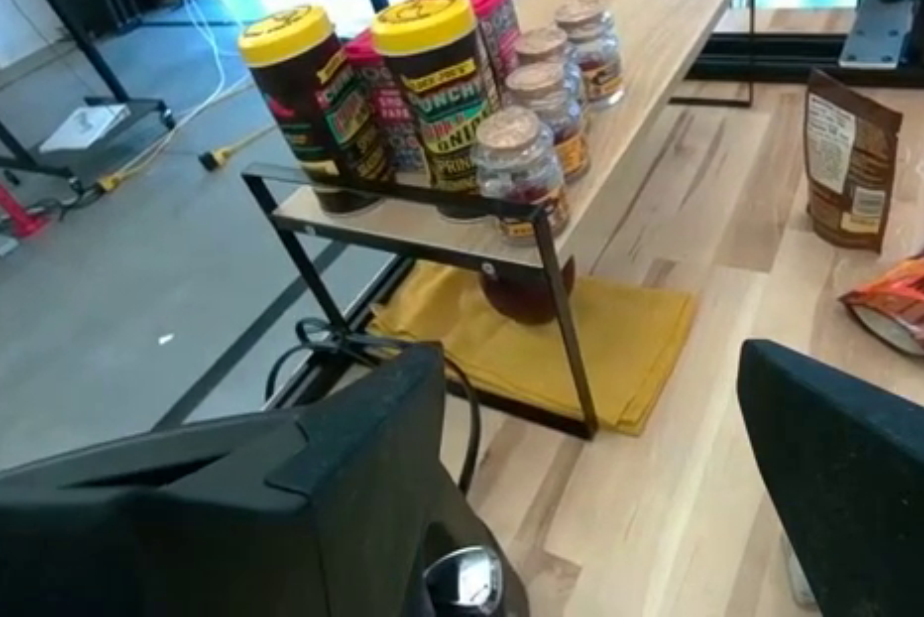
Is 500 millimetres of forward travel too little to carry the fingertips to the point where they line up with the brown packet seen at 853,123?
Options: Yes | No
No

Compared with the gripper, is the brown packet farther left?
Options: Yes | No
No

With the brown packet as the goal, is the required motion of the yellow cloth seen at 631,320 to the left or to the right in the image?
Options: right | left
right

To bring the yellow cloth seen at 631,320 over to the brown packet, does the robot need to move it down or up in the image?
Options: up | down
up

